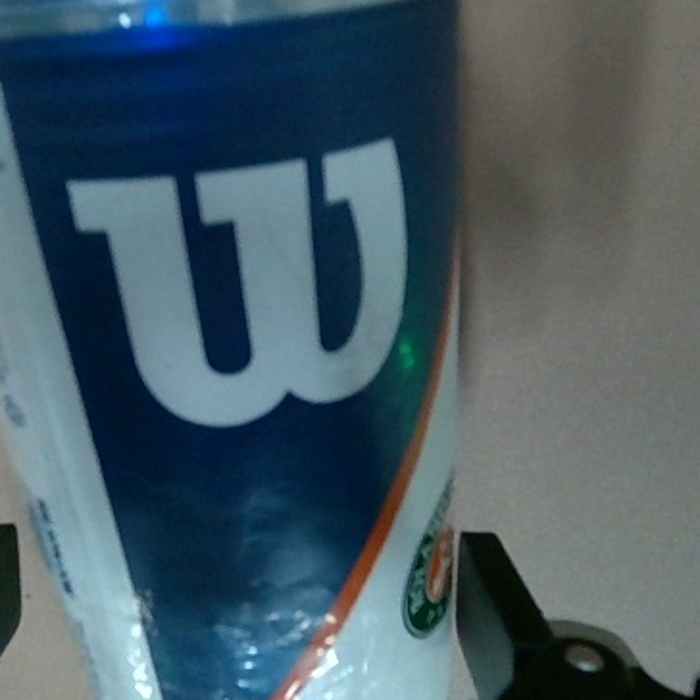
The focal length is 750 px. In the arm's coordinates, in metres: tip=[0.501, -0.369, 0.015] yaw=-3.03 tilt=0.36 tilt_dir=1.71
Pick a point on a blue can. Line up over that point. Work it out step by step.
Blue can: pixel (224, 379)
Spot straight below the gripper: (244, 494)
Error right in the picture: about 0.003 m
Error up in the picture: about 0.081 m
Picture right, in the arm's axes = (cos(yaw), sin(yaw)) = (cos(-3.03), sin(-3.03)) = (-0.994, -0.111)
Picture up, in the arm's axes = (-sin(yaw), cos(yaw)) = (0.111, -0.994)
Move = error right * picture right + error up * picture up = 0.003 * (-0.994, -0.111) + 0.081 * (0.111, -0.994) = (0.006, -0.081) m
New position = tip + move = (0.501, -0.369) + (0.006, -0.081) = (0.507, -0.450) m
Distance to move = sqrt(0.006^2 + (-0.081)^2) = 0.081 m
Already lined up (within 0.02 m)? 0.081 >= 0.02, so no
